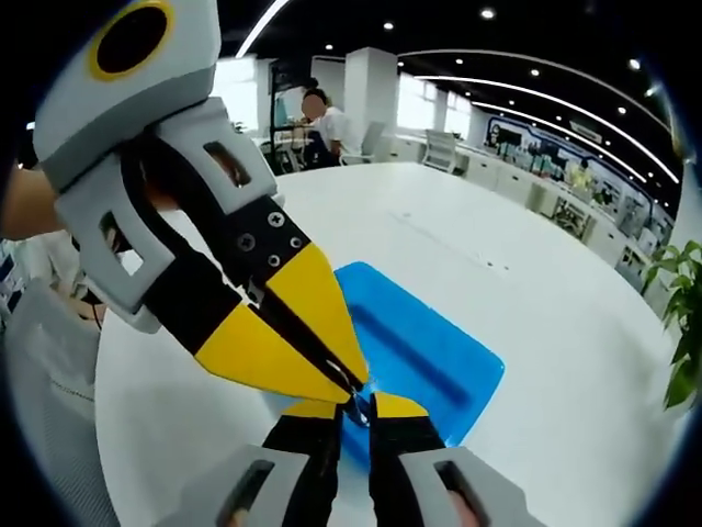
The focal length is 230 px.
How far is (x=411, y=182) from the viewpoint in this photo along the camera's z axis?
26.91 inches

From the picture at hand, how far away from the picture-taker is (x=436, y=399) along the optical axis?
0.171 meters

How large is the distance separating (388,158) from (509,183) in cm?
166.7

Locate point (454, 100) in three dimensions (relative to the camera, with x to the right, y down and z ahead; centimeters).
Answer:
(241.8, -430.0, 393.4)

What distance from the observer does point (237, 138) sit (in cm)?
6.7

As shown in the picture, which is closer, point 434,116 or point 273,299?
point 273,299

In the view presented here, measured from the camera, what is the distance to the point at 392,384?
0.600ft

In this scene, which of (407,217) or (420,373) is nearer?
(420,373)

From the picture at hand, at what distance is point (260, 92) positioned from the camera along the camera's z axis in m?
2.840

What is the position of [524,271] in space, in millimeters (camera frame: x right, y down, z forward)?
(305, -14, 332)

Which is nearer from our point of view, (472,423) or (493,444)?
(472,423)

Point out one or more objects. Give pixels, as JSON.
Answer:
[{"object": "tweezers", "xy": [358, 410]}]

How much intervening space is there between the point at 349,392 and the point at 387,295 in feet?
0.499

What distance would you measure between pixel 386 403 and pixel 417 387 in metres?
0.110

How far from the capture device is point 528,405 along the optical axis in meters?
0.155

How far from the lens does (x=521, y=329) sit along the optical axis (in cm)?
23.3

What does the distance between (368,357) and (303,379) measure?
15.1 cm

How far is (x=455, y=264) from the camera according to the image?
1.096ft
